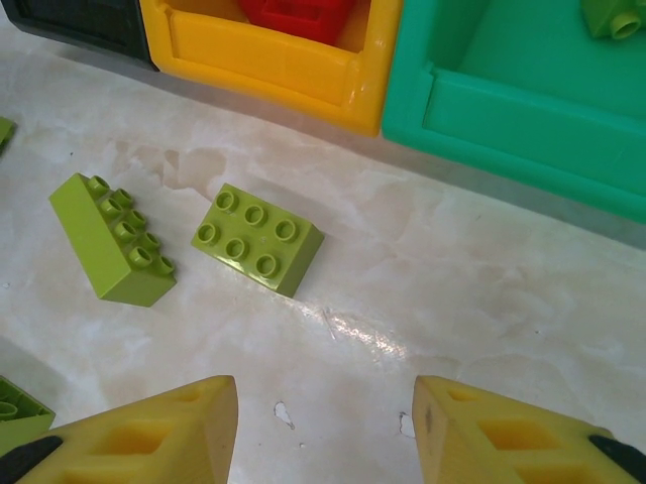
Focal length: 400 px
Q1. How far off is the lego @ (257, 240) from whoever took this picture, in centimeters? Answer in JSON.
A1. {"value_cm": 16.5}

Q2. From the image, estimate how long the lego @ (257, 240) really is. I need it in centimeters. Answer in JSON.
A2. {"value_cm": 5.1}

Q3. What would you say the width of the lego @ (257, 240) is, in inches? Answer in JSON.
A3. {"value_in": 1.2}

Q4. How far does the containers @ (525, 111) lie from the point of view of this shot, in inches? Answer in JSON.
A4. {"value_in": 4.9}

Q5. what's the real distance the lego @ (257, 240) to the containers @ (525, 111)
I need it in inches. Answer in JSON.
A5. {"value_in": 4.2}

